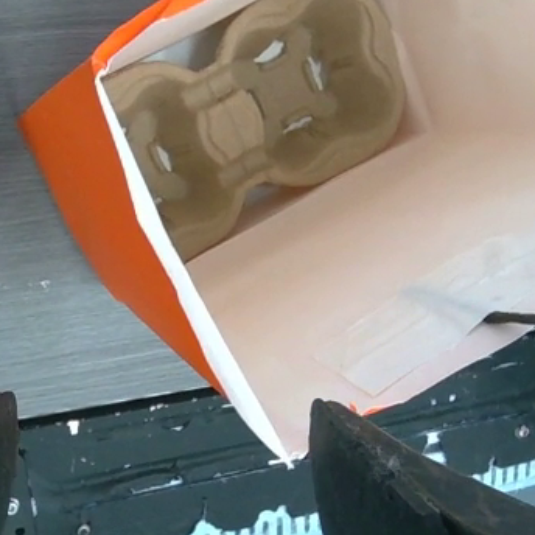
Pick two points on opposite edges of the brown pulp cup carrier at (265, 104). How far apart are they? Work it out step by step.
Physical size ≈ 10.0 cm
Edges: (227, 29), (307, 186)
Size in pixels = √((307 − 227)² + (186 − 29)²) = 176 px
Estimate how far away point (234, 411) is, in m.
0.460
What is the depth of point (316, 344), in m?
0.251
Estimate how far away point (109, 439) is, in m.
0.440
